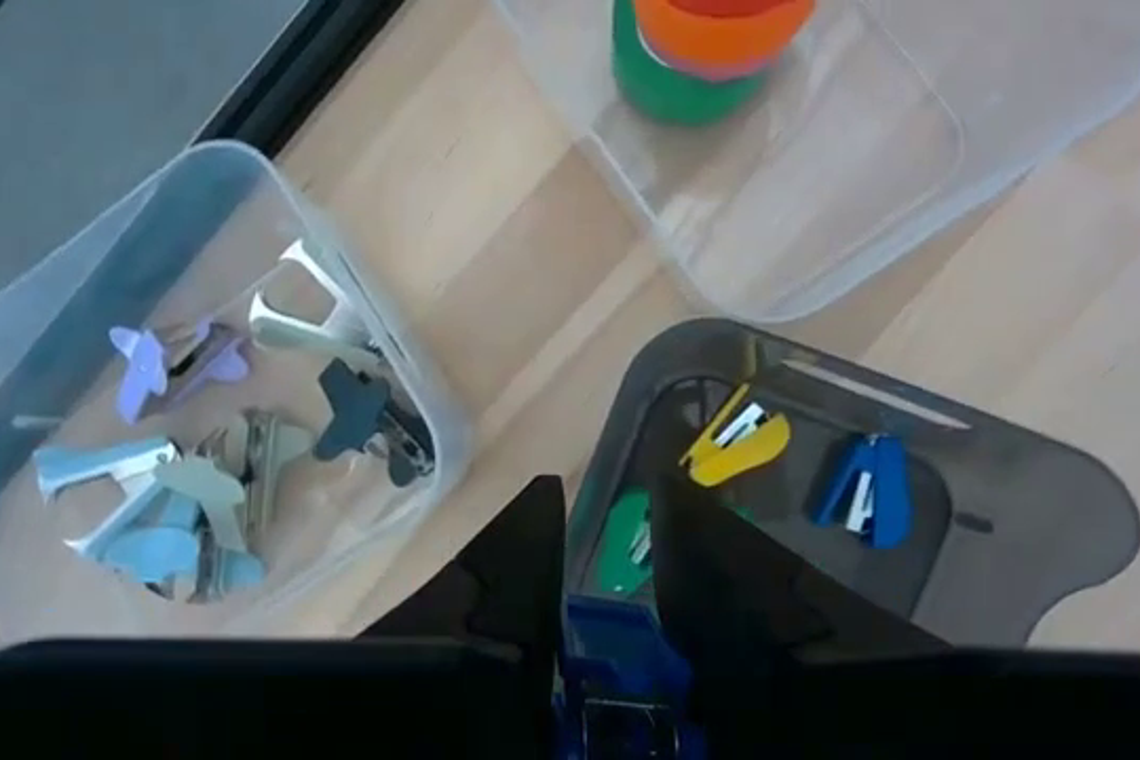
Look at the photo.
the tape seen at column 672, row 96 depth ... 9.9 inches
the blue stapler seen at column 875, row 476 width across ... 1.1 inches
line length the tape seen at column 672, row 96 to the blue stapler seen at column 875, row 476 ... 6.2 inches
